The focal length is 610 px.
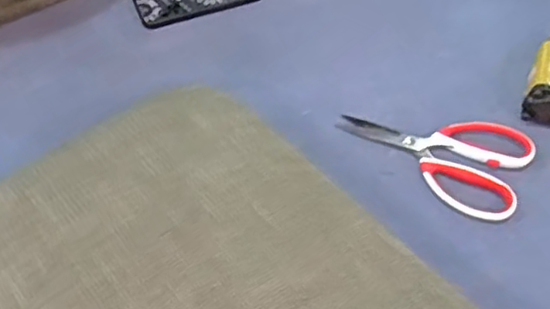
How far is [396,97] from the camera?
69.5cm

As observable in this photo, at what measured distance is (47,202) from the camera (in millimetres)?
509

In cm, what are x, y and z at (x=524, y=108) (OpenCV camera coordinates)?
(25.7, -4.6, 66.4)

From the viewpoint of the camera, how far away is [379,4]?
81.1 centimetres

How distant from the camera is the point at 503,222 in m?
0.59

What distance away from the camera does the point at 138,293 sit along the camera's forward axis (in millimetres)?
462

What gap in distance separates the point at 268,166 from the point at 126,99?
0.24 meters

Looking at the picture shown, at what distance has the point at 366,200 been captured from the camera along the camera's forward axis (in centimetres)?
61.4

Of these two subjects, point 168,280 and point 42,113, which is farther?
point 42,113

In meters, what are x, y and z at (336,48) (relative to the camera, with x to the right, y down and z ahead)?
(0.072, -0.127, 0.756)

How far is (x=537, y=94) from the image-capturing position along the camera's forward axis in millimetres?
649

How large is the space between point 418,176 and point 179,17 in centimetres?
36.6

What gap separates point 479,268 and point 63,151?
39.5 cm

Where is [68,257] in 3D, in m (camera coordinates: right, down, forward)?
(-0.167, 0.083, 0.478)

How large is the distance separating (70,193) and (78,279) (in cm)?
8.4

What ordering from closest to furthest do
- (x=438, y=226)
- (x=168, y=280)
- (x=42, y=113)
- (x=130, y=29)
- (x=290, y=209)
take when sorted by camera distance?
(x=168, y=280) < (x=290, y=209) < (x=438, y=226) < (x=42, y=113) < (x=130, y=29)

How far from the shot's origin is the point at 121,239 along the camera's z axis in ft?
1.61

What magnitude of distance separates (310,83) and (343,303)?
0.31 meters

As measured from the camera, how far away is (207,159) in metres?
0.55

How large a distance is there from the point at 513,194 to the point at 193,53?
0.39m

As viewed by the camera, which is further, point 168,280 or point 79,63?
point 79,63

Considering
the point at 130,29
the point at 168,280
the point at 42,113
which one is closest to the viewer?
the point at 168,280

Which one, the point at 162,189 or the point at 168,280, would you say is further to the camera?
the point at 162,189
